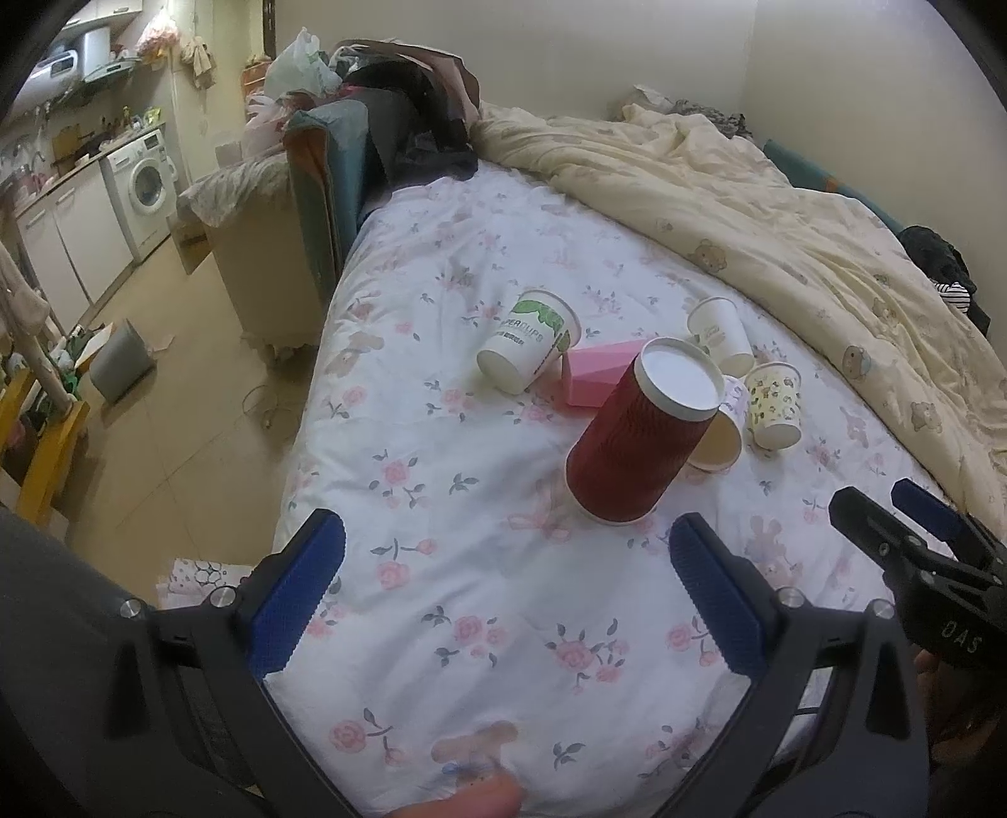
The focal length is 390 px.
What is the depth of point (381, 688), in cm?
17.2
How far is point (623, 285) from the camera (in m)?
0.50
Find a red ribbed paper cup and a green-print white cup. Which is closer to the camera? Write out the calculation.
Red ribbed paper cup: pixel (648, 427), depth ≈ 21.3 cm
Green-print white cup: pixel (540, 328), depth ≈ 33.0 cm
Compare the depths: 21.3 < 33.0
Closer to the camera: red ribbed paper cup
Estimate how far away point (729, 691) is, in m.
0.17
